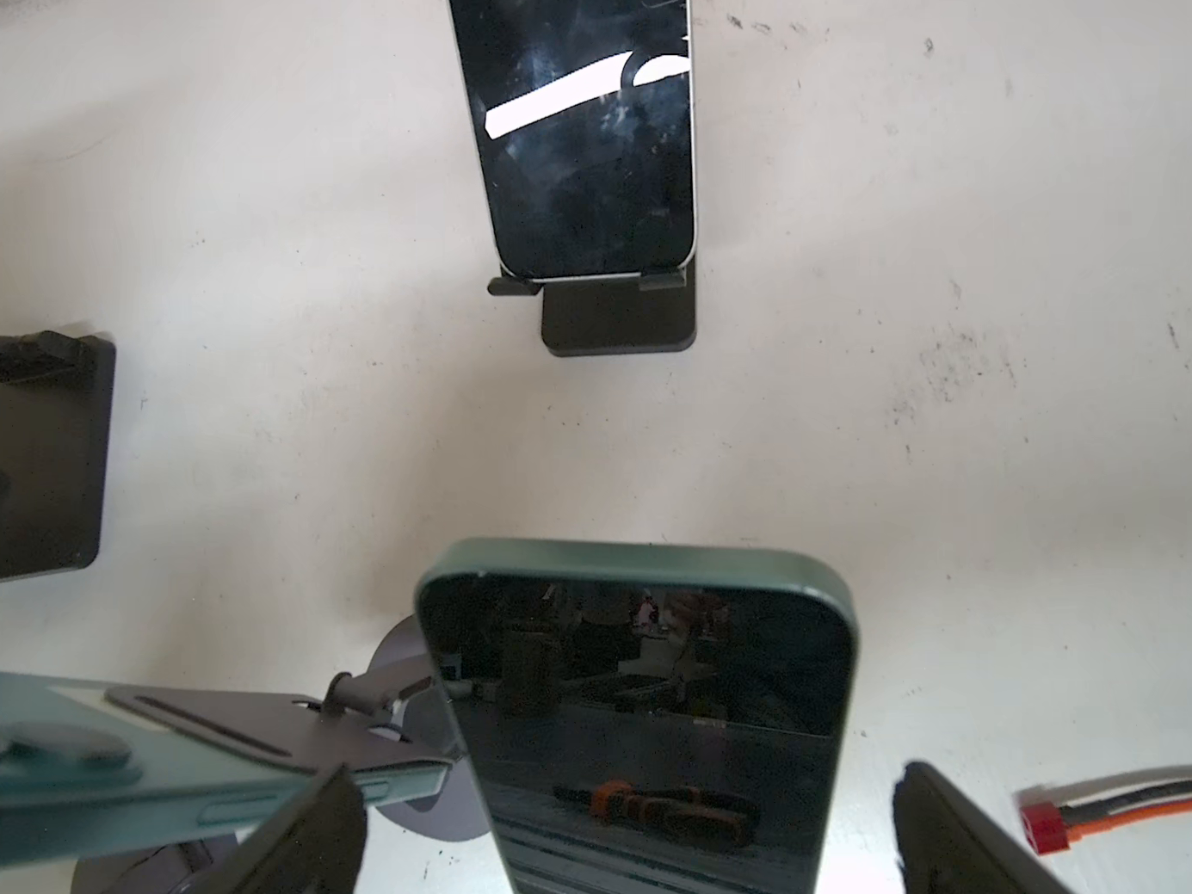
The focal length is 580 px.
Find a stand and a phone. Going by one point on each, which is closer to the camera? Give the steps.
Stand: pixel (600, 316), depth ≈ 27.0 cm
Phone: pixel (571, 36), depth ≈ 17.8 cm
Comparison: 17.8 < 27.0
Closer: phone
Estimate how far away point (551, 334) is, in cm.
27.2
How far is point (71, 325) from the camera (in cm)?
33.4
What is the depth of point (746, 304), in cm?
26.7
